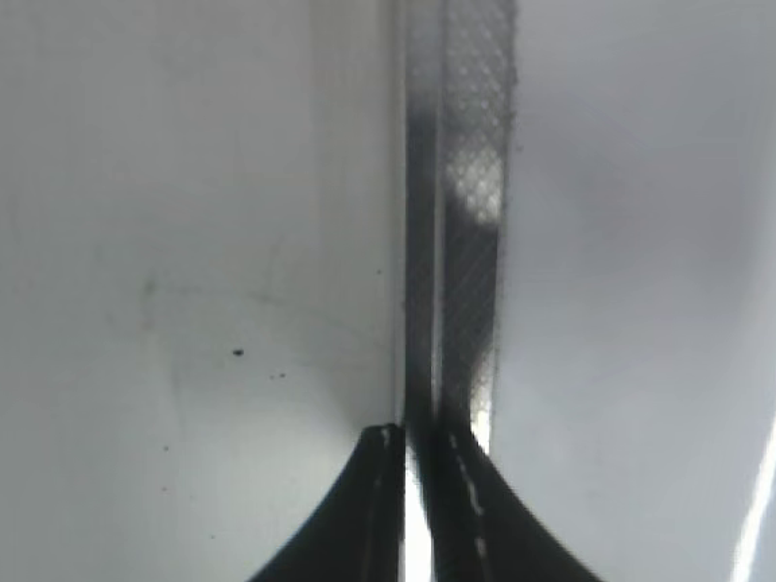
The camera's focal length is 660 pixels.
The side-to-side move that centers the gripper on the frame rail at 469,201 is 0.4 inches right.
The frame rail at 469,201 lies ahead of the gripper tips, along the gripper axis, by 0.4 inches.
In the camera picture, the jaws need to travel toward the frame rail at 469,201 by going up.
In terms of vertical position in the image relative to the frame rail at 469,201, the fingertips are further down.
